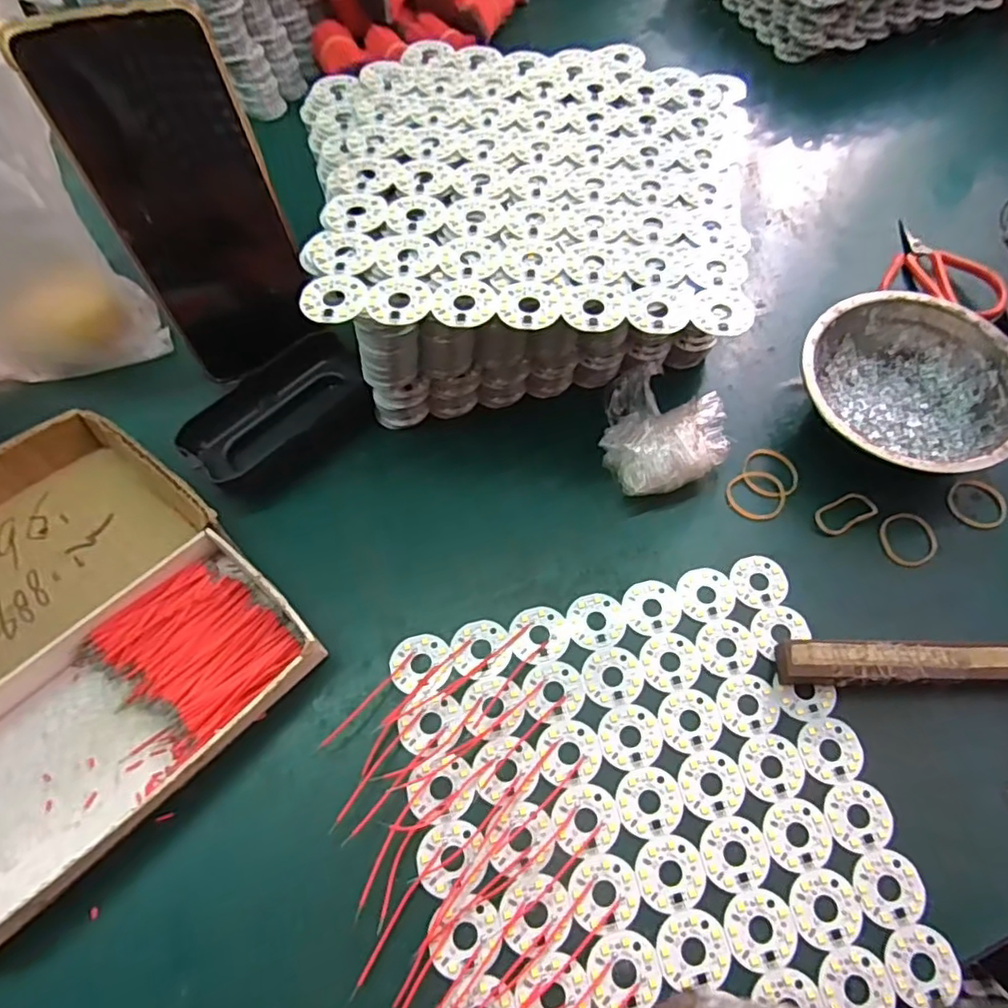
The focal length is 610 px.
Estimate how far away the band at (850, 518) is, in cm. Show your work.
Edges: (817, 530), (871, 500)
Actual size ~ 3.6 cm
Size in pixels = sqrt((871 - 817)**2 + (530 - 500)**2) = 62 px
Depth = focal length * actual size / size in pixels = 610 * 3.6 / 62 = 35.4 cm
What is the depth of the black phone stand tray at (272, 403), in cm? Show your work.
Edges: (203, 474), (356, 358)
Actual size ~ 11.4 cm
Size in pixels = sqrt((356 - 203)**2 + (474 - 358)**2) = 192 px
Depth = focal length * actual size / size in pixels = 610 * 11.4 / 192 = 36.2 cm
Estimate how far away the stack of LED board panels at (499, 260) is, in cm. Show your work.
Edges: (302, 249), (750, 246)
Actual size ~ 27.8 cm
Size in pixels = sqrt((750 - 302)**2 + (249 - 246)**2) = 448 px
Depth = focal length * actual size / size in pixels = 610 * 27.8 / 448 = 37.9 cm
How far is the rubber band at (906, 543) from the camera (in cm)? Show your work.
Edges: (878, 540), (937, 540)
Actual size ~ 3.4 cm
Size in pixels = 937 - 878 = 59 px
Depth = focal length * actual size / size in pixels = 610 * 3.4 / 59 = 35.2 cm
